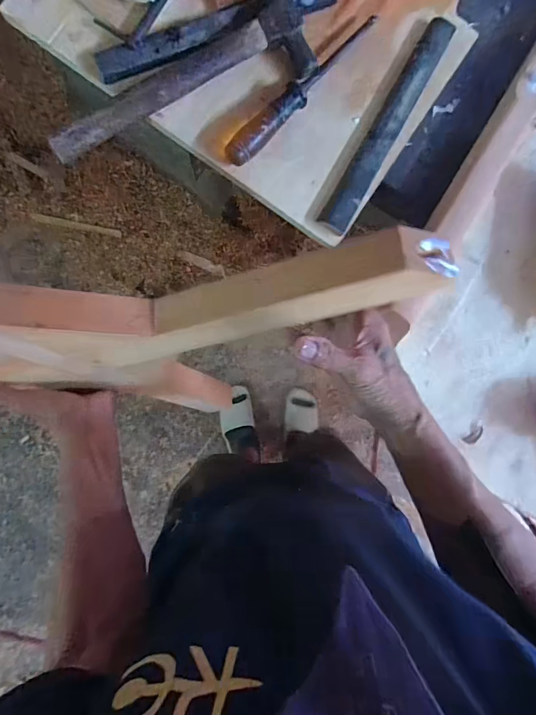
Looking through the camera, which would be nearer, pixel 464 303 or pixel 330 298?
pixel 330 298

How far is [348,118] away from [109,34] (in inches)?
11.99

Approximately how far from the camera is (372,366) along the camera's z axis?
13.07 inches

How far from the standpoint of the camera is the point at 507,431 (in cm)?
51.0

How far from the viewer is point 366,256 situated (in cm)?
30.4

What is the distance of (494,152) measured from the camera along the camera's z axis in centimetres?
49.5

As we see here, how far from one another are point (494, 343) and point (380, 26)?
42.7cm

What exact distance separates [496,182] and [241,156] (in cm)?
32.5

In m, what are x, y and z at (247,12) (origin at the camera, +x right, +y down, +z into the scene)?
(-0.023, -0.402, 0.461)

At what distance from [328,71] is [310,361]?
0.39 m

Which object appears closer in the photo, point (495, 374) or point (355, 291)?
point (355, 291)

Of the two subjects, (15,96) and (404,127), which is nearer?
(404,127)

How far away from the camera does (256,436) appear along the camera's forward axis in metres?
1.27

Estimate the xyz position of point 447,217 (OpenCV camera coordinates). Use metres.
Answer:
(0.222, -0.173, 0.488)

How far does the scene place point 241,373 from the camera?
1313 mm

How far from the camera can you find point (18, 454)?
1.25 m

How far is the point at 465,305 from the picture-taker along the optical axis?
51.0cm

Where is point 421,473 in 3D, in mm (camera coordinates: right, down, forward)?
(134, 101, 347)

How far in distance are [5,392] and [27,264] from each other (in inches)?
38.31

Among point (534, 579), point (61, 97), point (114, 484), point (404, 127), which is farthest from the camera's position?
point (61, 97)

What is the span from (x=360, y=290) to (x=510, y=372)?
1.044 ft

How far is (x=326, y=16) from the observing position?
508mm

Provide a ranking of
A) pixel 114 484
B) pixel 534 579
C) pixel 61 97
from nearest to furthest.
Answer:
pixel 534 579
pixel 114 484
pixel 61 97
